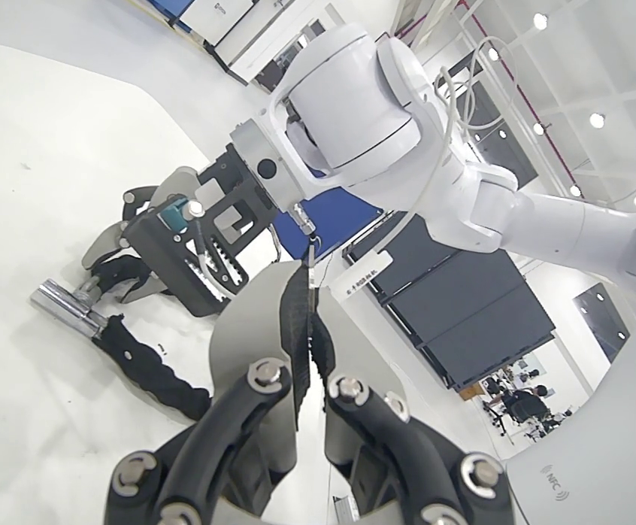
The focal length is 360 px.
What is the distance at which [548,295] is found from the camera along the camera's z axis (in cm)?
536.4

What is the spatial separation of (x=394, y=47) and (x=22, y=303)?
0.305 metres

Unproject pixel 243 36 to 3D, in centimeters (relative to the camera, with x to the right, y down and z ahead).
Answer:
(-100.3, -302.7, 498.0)

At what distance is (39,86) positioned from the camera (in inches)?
16.54

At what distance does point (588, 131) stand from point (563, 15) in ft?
5.611

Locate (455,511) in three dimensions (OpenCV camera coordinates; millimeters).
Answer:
(25, 44, 60)

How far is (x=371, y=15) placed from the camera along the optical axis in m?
6.270

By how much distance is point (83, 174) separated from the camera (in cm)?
38.5

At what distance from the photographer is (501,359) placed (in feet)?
12.123

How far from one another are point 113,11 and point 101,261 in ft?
13.344

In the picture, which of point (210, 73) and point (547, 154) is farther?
point (547, 154)

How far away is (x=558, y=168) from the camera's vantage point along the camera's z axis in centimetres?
608.2

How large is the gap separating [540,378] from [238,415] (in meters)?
5.886

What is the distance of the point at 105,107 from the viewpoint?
1.756 ft

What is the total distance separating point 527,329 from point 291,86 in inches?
159.51

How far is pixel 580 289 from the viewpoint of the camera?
17.424 feet

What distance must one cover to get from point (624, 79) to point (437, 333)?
379.6 centimetres

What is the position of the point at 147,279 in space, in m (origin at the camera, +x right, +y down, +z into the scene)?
(-0.143, 0.014, 0.297)

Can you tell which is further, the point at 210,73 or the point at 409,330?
the point at 210,73

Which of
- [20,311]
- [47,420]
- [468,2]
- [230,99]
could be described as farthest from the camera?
[468,2]

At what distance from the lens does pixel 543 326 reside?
357.5 cm

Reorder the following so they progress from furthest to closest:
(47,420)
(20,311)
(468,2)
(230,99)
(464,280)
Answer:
(468,2), (230,99), (464,280), (20,311), (47,420)
